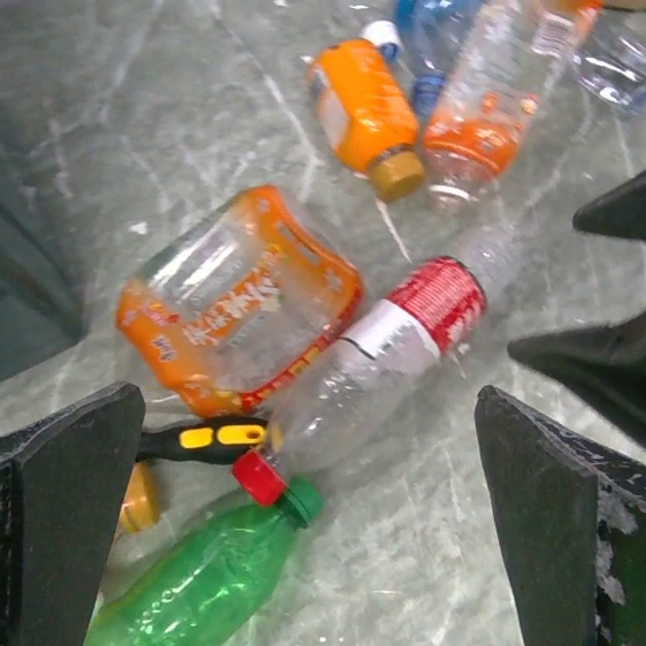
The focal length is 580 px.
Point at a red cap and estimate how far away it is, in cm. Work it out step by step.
Pixel: (255, 474)
Edges: (239, 457), (276, 498)
Size in pixels = √((276 − 239)² + (498 − 457)²) = 55 px
Real size ≈ 3.2 cm
Distance = focal length × real size / size in pixels = 580 × 3.2 / 55 = 33.7 cm
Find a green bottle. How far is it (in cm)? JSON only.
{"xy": [203, 588], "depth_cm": 31.3}
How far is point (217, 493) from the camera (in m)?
0.379
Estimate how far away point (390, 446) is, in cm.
38.7
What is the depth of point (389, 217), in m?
0.445
